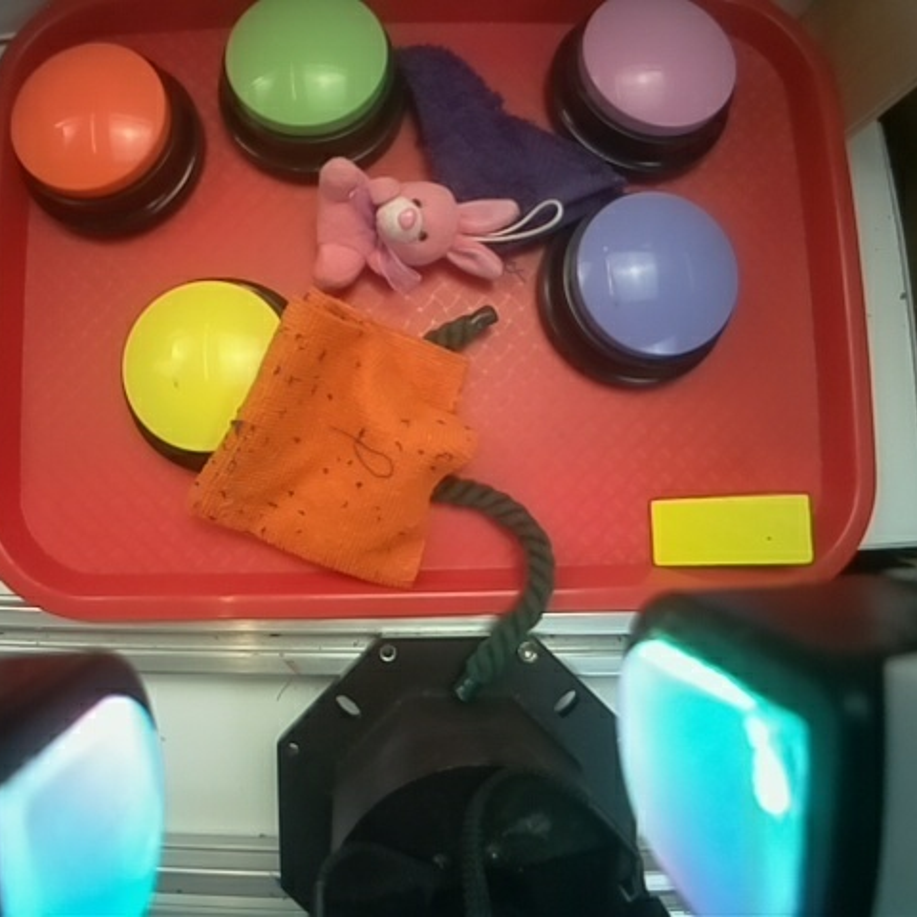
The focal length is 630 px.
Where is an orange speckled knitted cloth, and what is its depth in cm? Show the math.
Position in the image: (337, 438)
Edge pixels: (293, 555), (396, 329)
Span in the image = √((396 − 293)² + (555 − 329)²) = 248 px
True span ≈ 10.5 cm
Distance from the camera = focal length × true span / span in the image = 630 × 10.5 / 248 = 26.7 cm
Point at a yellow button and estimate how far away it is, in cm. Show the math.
Position in the image: (199, 352)
Edge pixels: (149, 442), (229, 281)
Span in the image = √((229 − 149)² + (442 − 281)²) = 180 px
True span ≈ 7.4 cm
Distance from the camera = focal length × true span / span in the image = 630 × 7.4 / 180 = 25.9 cm
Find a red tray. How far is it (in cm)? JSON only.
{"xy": [52, 516], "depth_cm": 28.1}
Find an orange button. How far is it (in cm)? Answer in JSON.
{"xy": [90, 119], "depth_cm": 25.7}
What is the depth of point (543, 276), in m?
0.28
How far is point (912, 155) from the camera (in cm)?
31.5
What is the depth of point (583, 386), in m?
0.29
